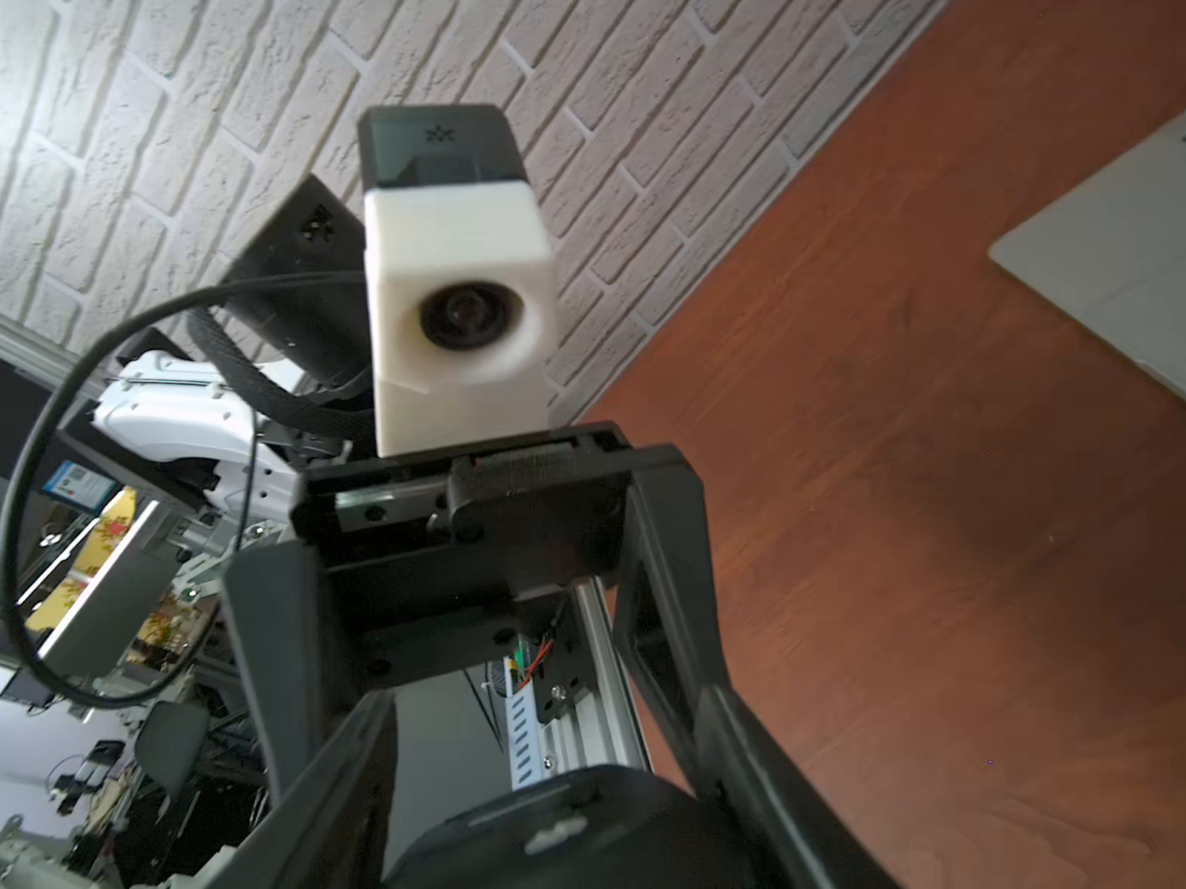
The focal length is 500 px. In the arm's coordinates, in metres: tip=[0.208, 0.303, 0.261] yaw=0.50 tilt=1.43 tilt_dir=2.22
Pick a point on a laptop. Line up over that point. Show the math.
Laptop: at (1148, 242)
Spot straight below the gripper: (680, 778)
Error right in the image ≈ 0.231 m
Error up in the image ≈ 0.242 m
Image right, in the arm's axes = (cos(yaw), sin(yaw)) = (cos(0.50), sin(0.50)) = (0.878, 0.479)
Image up, in the arm's axes = (-sin(yaw), cos(yaw)) = (-0.479, 0.878)
Move = error right × image right + error up × image up = 0.231 × (0.878, 0.479) + 0.242 × (-0.479, 0.878) = (0.087, 0.323) m
Target = tip + move = (0.208, 0.303) + (0.087, 0.323) = (0.295, 0.626) m
Distance to move = √(0.087² + 0.323²) = 0.335 m
Lined up to begin with (within 0.02 m)? 0.335 ≥ 0.02, so no
